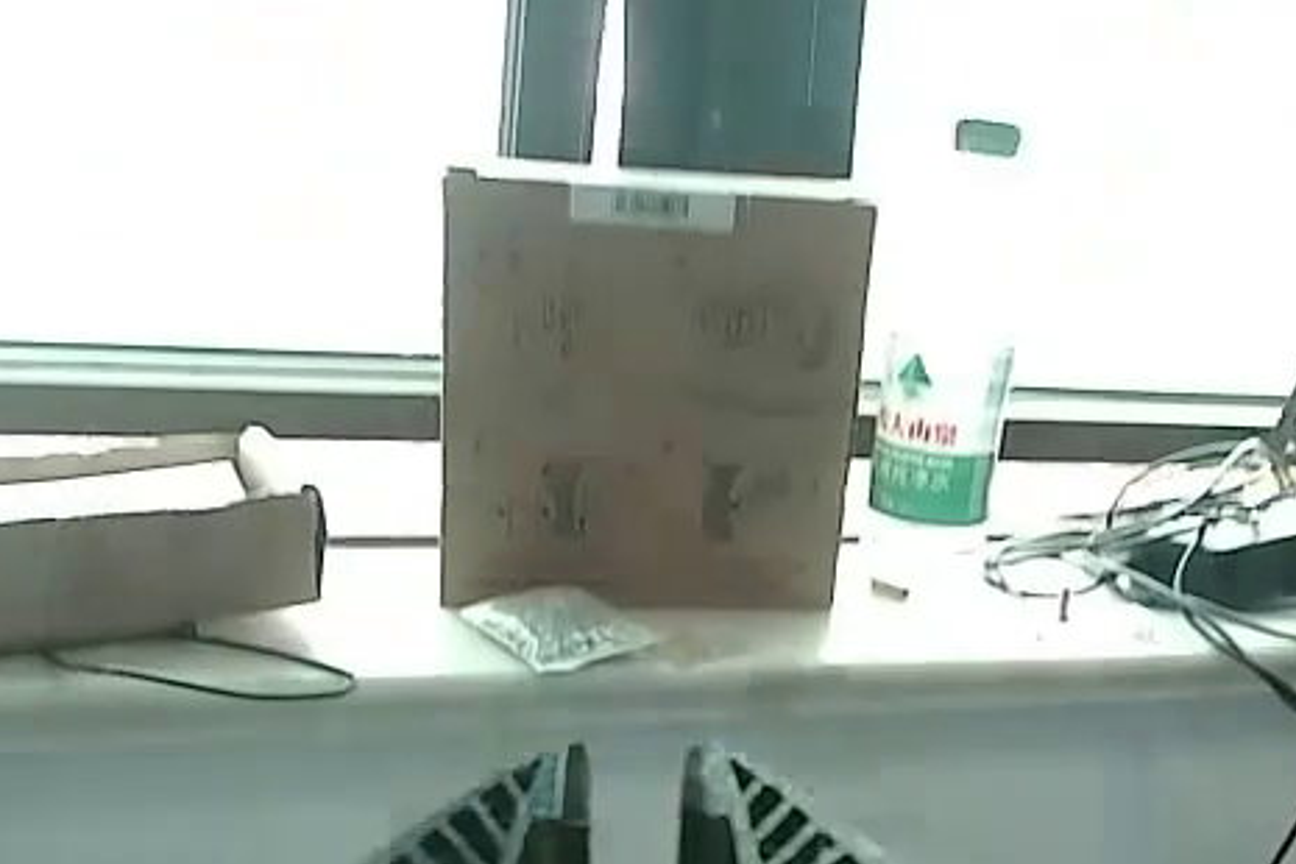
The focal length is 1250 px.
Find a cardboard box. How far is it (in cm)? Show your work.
Pixel: (653, 330)
Edge pixels: (652, 604), (661, 175)
Apparent size = sqrt((661 - 652)^2 + (604 - 175)^2) = 429 px
True size: about 18.0 cm
Depth = focal length * true size / apparent size = 1250 * 18.0 / 429 = 52.4 cm
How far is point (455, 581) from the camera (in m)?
0.532
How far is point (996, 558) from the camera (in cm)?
63.0
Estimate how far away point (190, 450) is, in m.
0.607
